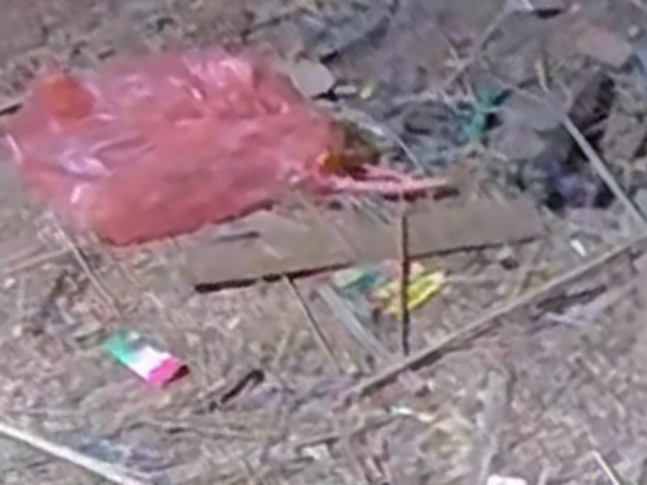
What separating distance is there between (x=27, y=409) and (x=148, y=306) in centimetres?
15.2

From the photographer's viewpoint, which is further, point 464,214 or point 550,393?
point 464,214

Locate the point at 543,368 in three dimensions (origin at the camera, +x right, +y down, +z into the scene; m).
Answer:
(0.199, 0.115, 1.139)

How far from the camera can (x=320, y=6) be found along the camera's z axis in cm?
154.2

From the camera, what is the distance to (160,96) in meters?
1.303

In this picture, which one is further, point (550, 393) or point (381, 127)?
point (381, 127)

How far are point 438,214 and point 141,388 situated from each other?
0.349 m

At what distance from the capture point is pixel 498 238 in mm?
1242

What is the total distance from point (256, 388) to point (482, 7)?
0.683 meters

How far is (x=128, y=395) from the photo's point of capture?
114.3 cm

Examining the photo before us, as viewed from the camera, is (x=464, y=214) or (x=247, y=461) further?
(x=464, y=214)

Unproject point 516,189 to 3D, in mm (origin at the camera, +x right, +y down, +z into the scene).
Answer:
(198, -55, 1291)

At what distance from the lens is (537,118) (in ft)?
4.621

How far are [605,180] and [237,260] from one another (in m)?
0.385

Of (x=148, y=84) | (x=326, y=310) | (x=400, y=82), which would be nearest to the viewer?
(x=326, y=310)

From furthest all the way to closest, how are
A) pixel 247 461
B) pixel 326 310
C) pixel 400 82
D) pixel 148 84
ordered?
pixel 400 82 → pixel 148 84 → pixel 326 310 → pixel 247 461

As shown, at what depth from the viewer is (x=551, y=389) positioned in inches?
44.11

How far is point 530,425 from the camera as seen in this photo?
1091 millimetres

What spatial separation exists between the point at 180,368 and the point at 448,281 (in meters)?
0.270

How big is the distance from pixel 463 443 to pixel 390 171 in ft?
1.186

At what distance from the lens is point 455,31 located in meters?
1.571

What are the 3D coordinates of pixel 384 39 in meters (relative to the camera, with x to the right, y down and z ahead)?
(0.076, -0.249, 1.554)

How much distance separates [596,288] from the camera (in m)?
1.195
